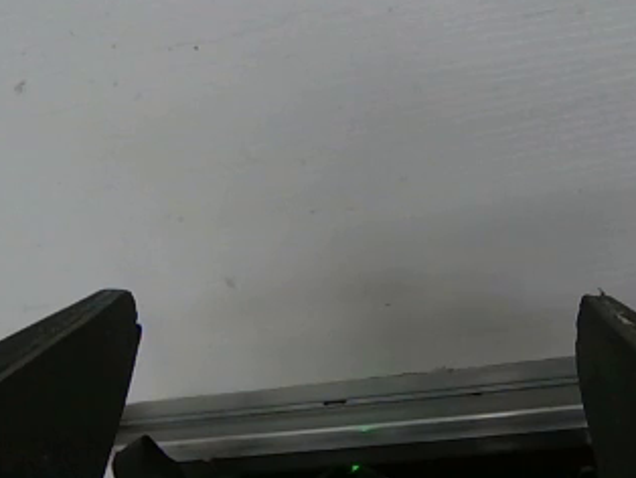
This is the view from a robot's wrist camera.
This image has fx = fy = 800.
I'd like to know the distance between the spot at pixel (529,343) and the spot at pixel (244,233). Answer in centimeters. Tell me briefly. -> Around 11.1 centimetres.
distance the spot at pixel (614,163) and the spot at pixel (365,148)
Answer in centimeters. Tell me briefly. -> I'd say 8.2 centimetres.
What's the camera's distance to the spot at pixel (379,65) in centimeters? Tell me briefly. -> Roughly 25.9 centimetres from the viewpoint.
What's the distance between the spot at pixel (379,65) and the spot at pixel (80,260) in centimeters? Tell me briefly. -> 14.2 centimetres
